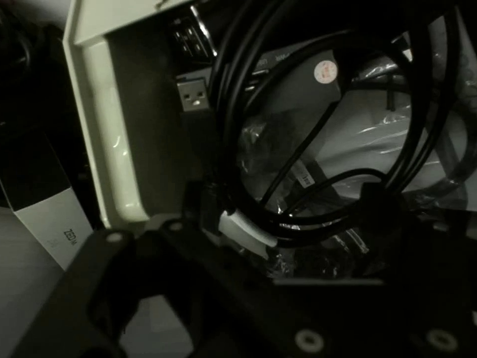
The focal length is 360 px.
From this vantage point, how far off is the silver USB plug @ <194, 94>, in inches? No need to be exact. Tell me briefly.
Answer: From the lens, the silver USB plug @ <194, 94> is about 7 in away.
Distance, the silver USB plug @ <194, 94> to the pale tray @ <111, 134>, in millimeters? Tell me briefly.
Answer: Going straight from the silver USB plug @ <194, 94> to the pale tray @ <111, 134> covers 44 mm.
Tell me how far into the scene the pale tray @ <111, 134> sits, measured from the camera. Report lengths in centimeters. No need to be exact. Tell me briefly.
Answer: Seen from the camera, the pale tray @ <111, 134> lies at a depth of 18 cm.
